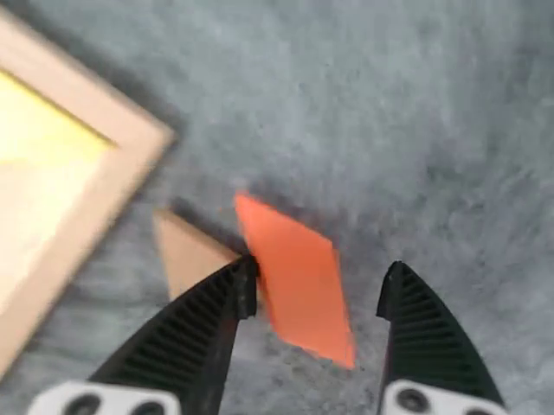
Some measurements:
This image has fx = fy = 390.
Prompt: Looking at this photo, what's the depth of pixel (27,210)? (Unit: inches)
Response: 4.6

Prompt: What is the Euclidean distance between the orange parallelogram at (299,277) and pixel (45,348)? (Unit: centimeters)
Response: 9.5

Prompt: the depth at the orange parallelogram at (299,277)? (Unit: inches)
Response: 5.1

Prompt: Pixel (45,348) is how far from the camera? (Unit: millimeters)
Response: 140

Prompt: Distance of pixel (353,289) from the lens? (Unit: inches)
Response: 5.9

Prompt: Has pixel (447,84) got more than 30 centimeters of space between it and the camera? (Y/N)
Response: N

